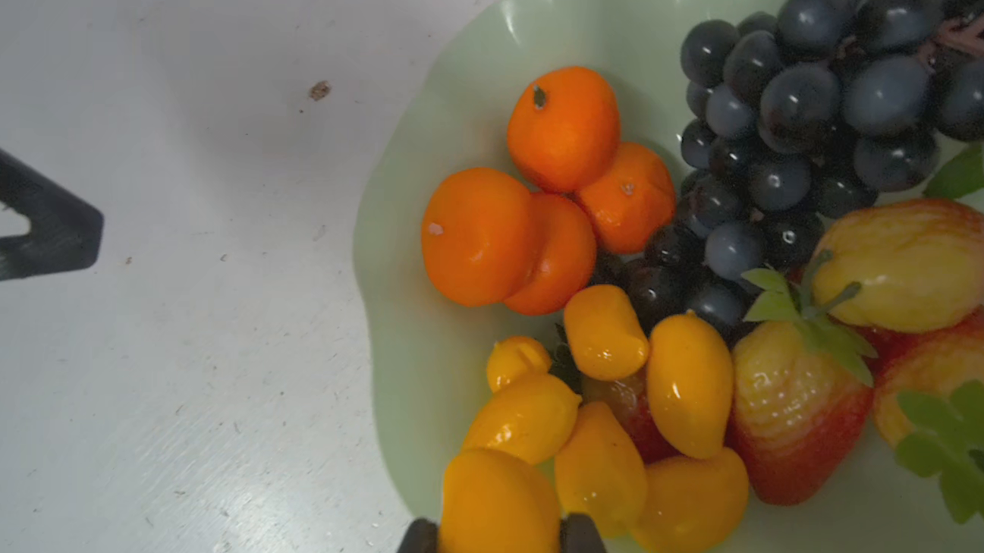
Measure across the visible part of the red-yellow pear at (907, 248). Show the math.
Real span ≈ 3.1 cm
Edge pixels: (907, 201), (907, 333)
Span in the image = 333 − 201 = 132 px
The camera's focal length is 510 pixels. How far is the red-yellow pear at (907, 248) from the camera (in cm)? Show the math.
Distance from the camera = focal length × real span ÷ span in the image = 510 × 3.1 ÷ 132 = 12.0 cm
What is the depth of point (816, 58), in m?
0.126
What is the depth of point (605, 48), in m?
0.195
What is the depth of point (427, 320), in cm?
17.1
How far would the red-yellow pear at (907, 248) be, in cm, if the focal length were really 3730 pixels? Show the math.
Distance from the camera = focal length × real span ÷ span in the image = 3730 × 3.1 ÷ 132 = 87.6 cm
